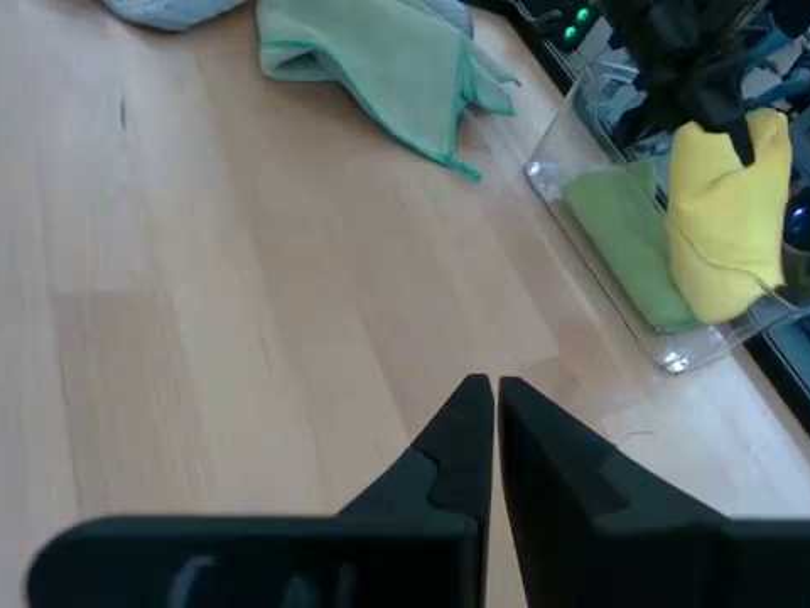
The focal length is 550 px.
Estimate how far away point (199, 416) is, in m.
0.24
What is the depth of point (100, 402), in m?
0.22
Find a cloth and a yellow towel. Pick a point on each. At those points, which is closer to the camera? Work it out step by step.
Cloth: pixel (610, 195), depth ≈ 48.5 cm
Yellow towel: pixel (729, 196), depth ≈ 40.0 cm
Comparison: 40.0 < 48.5
Closer: yellow towel
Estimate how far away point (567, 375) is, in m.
0.37
